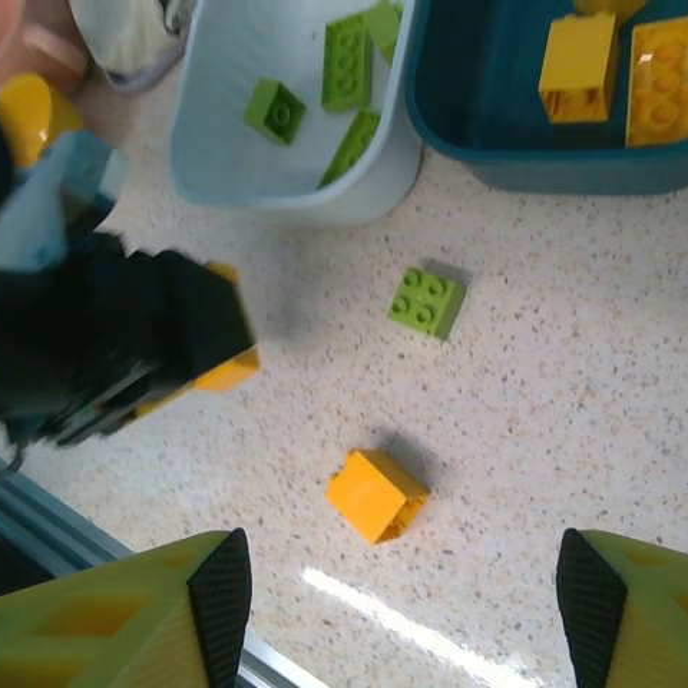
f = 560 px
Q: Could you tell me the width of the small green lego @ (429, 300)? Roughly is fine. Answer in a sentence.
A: I'd say 36 mm.
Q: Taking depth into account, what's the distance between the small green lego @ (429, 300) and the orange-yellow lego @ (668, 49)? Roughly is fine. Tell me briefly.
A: Approximately 167 mm.
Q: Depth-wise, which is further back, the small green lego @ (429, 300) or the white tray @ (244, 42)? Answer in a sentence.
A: My answer is the white tray.
